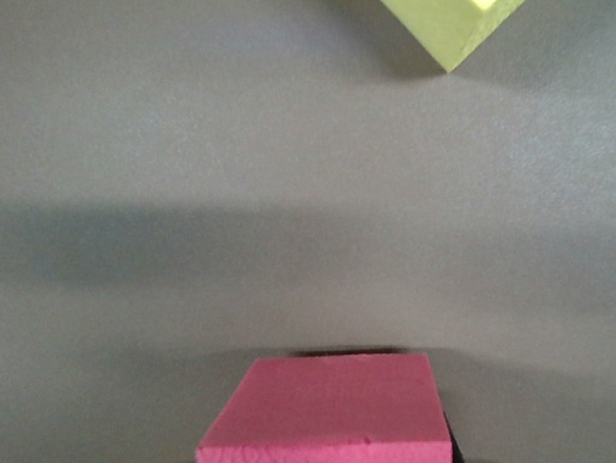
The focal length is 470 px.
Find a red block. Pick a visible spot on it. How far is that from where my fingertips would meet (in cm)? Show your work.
Where the fingertips would meet: at (339, 429), depth ≈ 16.4 cm
Red block: at (325, 453), depth ≈ 10.8 cm
Ahead = object depth - fingertip depth = 10.8 - 16.4 = -5.6 cm
Right of the fingertips ≈ 0.0 cm
Down from the fingertips ≈ -1.5 cm
Distance = √(ahead² + right² + down²) = √((-5.6)² + 0.0² + (-1.5)²) = 5.8 cm
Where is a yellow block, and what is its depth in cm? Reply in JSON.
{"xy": [453, 5], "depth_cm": 11.9}
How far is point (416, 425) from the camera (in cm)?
11.7
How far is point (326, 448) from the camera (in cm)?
10.8
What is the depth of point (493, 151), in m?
0.17
